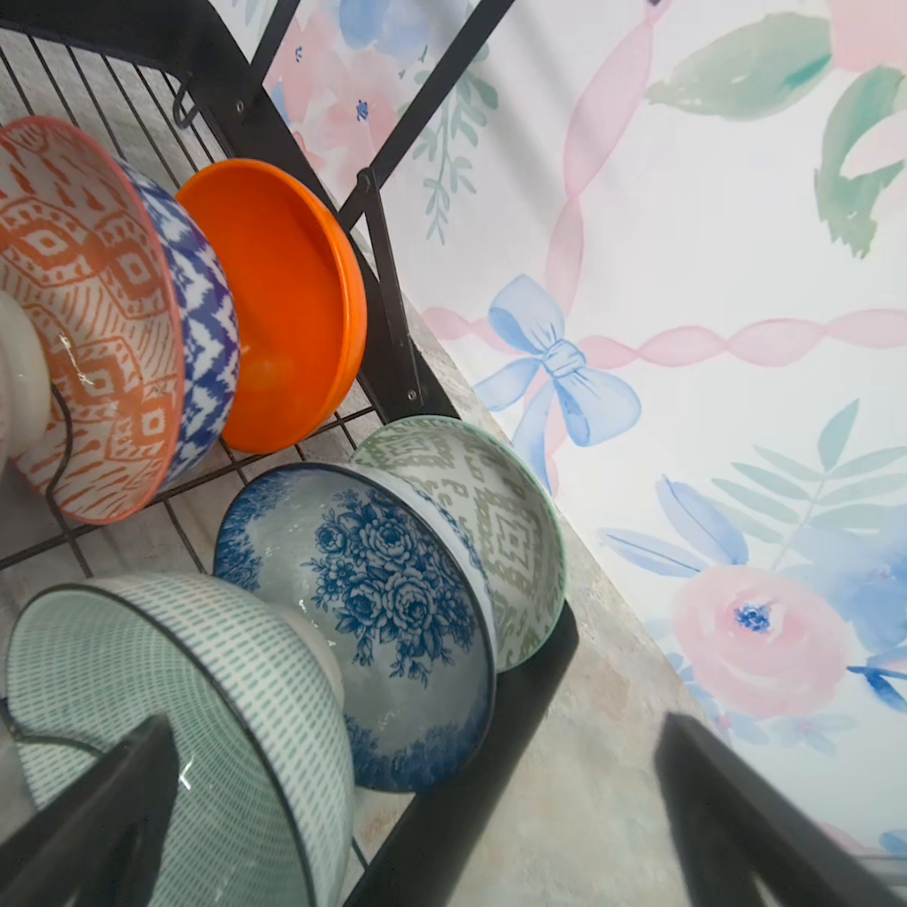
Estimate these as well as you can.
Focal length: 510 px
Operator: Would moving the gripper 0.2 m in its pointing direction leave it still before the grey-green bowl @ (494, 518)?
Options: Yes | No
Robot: No
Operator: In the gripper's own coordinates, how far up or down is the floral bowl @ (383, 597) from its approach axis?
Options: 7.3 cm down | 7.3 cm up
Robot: 7.3 cm down
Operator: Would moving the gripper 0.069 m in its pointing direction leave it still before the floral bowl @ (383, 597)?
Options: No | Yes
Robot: Yes
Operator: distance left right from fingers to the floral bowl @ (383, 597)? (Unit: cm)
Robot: 1.5 cm to the left
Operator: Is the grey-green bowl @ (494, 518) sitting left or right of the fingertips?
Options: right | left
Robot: right
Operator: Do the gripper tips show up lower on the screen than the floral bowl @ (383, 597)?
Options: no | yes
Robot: yes
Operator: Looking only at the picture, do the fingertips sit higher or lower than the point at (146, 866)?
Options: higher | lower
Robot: higher
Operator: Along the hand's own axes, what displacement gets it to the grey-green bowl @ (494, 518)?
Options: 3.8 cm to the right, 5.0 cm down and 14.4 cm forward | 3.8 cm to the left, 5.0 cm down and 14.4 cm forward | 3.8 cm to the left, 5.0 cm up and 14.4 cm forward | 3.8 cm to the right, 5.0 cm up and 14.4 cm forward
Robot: 3.8 cm to the right, 5.0 cm down and 14.4 cm forward
